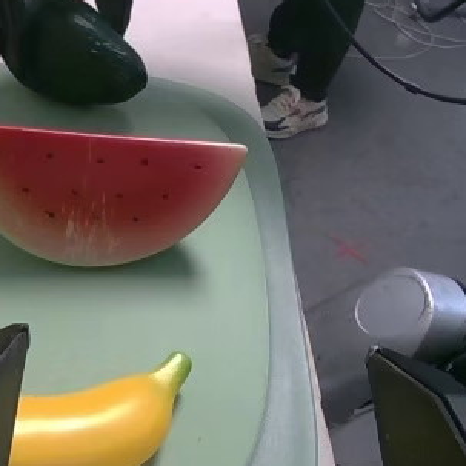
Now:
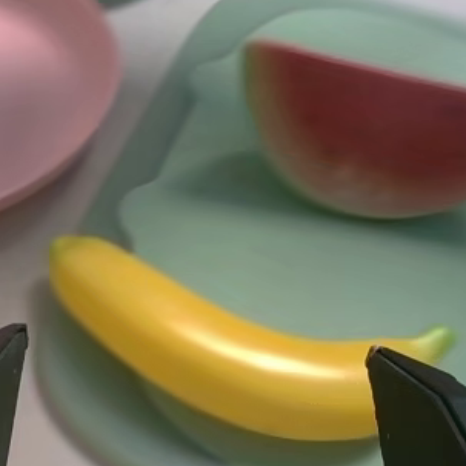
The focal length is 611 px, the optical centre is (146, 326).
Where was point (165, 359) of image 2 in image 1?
out of view
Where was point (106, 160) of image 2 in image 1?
out of view
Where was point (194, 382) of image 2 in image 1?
out of view
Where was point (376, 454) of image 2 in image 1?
out of view
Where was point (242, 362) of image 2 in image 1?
out of view
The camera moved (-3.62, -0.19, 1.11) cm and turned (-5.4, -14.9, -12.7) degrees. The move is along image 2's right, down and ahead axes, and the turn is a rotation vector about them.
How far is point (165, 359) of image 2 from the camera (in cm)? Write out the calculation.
Match in image 1: out of view, so can't triangulate
Depth ≈ 21.1 cm
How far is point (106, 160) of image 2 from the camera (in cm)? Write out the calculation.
Match in image 1: out of view, so can't triangulate
Depth ≈ 29.9 cm
